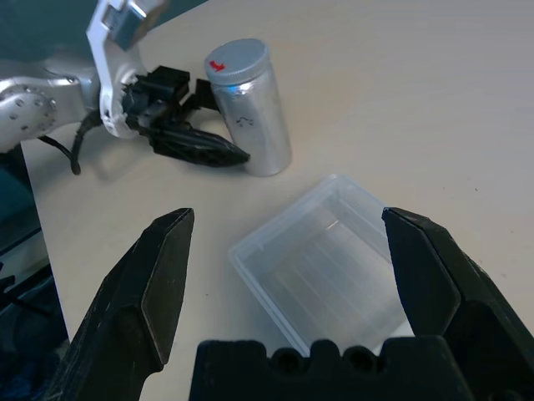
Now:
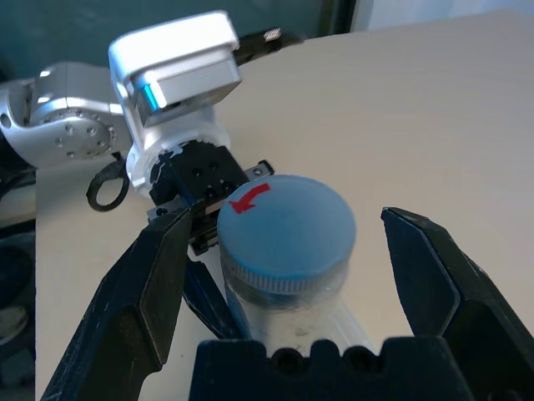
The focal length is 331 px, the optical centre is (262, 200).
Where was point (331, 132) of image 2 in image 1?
[309, 47]
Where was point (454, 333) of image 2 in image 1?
on the gripper
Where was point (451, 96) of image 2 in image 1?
out of view
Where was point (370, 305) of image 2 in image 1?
[392, 191]
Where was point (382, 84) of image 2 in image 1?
out of view
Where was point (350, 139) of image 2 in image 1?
[331, 47]
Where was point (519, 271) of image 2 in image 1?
out of view
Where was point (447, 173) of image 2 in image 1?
[445, 41]
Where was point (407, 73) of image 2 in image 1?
out of view
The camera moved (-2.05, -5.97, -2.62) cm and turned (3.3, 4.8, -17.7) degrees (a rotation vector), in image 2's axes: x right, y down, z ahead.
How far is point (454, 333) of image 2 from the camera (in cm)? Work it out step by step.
In image 1: it moves with the camera, so can't triangulate
Depth by eye ≈ 8.2 cm
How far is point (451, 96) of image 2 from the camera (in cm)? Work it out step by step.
In image 1: out of view, so can't triangulate
Depth by eye ≈ 59.4 cm
